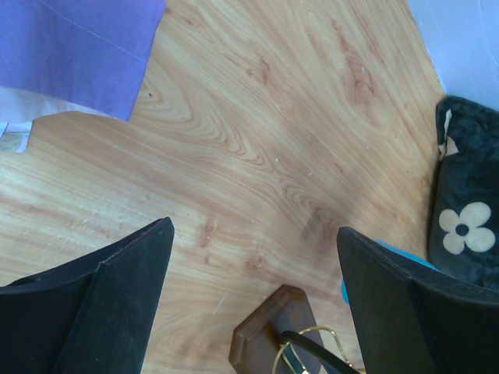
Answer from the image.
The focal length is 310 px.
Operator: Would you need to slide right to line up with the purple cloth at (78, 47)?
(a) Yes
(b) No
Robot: b
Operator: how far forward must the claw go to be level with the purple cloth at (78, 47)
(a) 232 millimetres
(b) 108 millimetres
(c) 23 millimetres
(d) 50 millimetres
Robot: b
